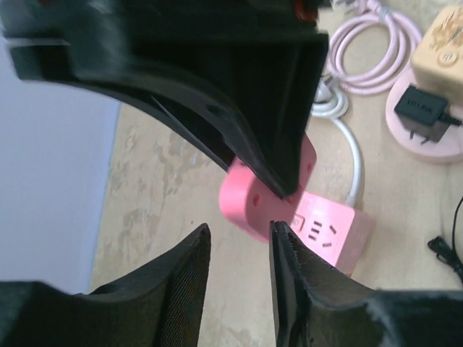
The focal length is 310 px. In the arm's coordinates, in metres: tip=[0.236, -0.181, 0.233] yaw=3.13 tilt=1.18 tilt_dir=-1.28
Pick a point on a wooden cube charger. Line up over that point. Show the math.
Wooden cube charger: at (461, 57)
Where the gripper would land: (250, 227)
Error right in the image ≈ 0.098 m
Error up in the image ≈ 0.131 m
Image right, in the arm's axes = (cos(yaw), sin(yaw)) = (cos(3.13), sin(3.13)) = (-1.000, 0.012)
Image up, in the arm's axes = (-sin(yaw), cos(yaw)) = (-0.012, -1.000)
Move = error right * image right + error up * image up = 0.098 * (-1.000, 0.012) + 0.131 * (-0.012, -1.000) = (-0.100, -0.130) m
New position = tip + move = (0.236, -0.181) + (-0.100, -0.130) = (0.136, -0.311) m
Length of the move = sqrt((-0.100)^2 + (-0.130)^2) = 0.164 m
Lined up before the move (within 0.02 m)? 0.164 >= 0.02, so no
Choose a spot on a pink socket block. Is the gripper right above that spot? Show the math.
Pink socket block: at (333, 227)
Where the gripper would land: (250, 227)
Error right in the image ≈ -0.009 m (measured in the arm's xy plane; from this camera angle, the point appears right of the landing spot)
Error up in the image ≈ 0.009 m
Image right, in the arm's axes = (cos(yaw), sin(yaw)) = (cos(3.13), sin(3.13)) = (-1.000, 0.012)
Image up, in the arm's axes = (-sin(yaw), cos(yaw)) = (-0.012, -1.000)
Move = error right * image right + error up * image up = -0.009 * (-1.000, 0.012) + 0.009 * (-0.012, -1.000) = (0.009, -0.009) m
New position = tip + move = (0.236, -0.181) + (0.009, -0.009) = (0.245, -0.190) m
Length of the move = sqrt(0.009^2 + (-0.009)^2) = 0.013 m
Lined up (within 0.02 m)? 0.013 < 0.02, so yes
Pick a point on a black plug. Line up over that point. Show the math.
Black plug: at (421, 108)
Where the gripper would land: (250, 227)
Error right in the image ≈ 0.065 m
Error up in the image ≈ 0.102 m
Image right, in the arm's axes = (cos(yaw), sin(yaw)) = (cos(3.13), sin(3.13)) = (-1.000, 0.012)
Image up, in the arm's axes = (-sin(yaw), cos(yaw)) = (-0.012, -1.000)
Move = error right * image right + error up * image up = 0.065 * (-1.000, 0.012) + 0.102 * (-0.012, -1.000) = (-0.066, -0.101) m
New position = tip + move = (0.236, -0.181) + (-0.066, -0.101) = (0.170, -0.282) m
Length of the move = sqrt((-0.066)^2 + (-0.101)^2) = 0.121 m
Lined up before the move (within 0.02 m)? 0.121 >= 0.02, so no
